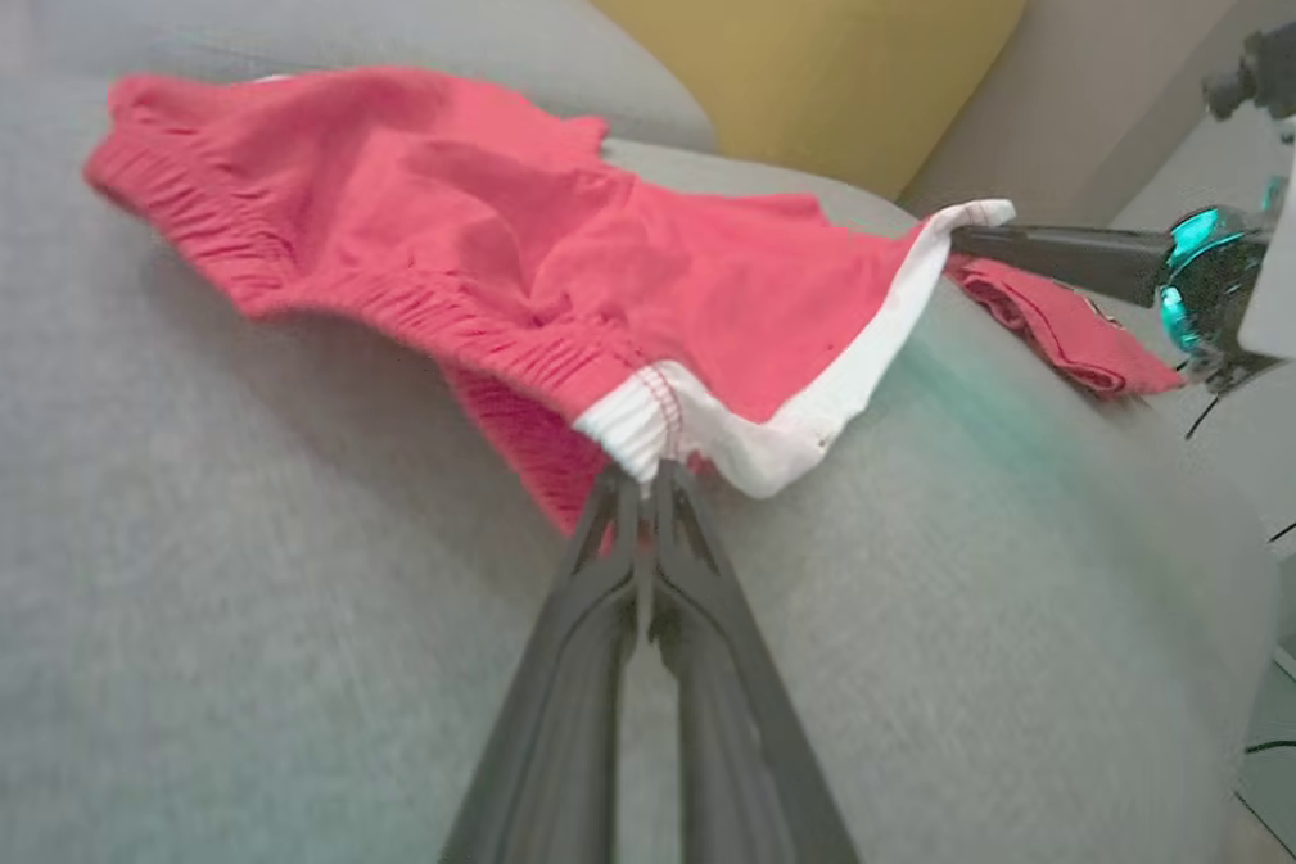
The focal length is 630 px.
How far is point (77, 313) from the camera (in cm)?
14.8
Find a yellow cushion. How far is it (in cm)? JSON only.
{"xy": [827, 37], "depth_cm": 64.2}
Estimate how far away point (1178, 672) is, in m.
0.248
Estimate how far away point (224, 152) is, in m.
0.171
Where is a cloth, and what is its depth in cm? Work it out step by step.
Position in the image: (393, 213)
Edges: (151, 221), (875, 385)
Size in the image = √((875 − 151)² + (385 − 221)²) = 742 px
Real size ≈ 23.8 cm
Distance = focal length × real size / size in the image = 630 × 23.8 / 742 = 20.2 cm
